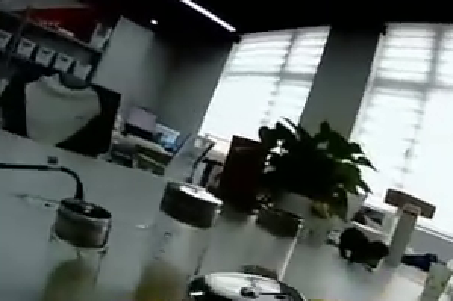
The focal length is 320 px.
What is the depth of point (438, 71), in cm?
224.7
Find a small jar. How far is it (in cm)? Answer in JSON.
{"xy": [82, 226], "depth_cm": 20.3}
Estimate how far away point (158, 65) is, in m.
5.242
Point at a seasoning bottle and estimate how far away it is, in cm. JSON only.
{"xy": [278, 226], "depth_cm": 35.2}
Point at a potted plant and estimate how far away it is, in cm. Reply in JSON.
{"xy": [314, 170], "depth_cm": 94.0}
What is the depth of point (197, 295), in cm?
9.9
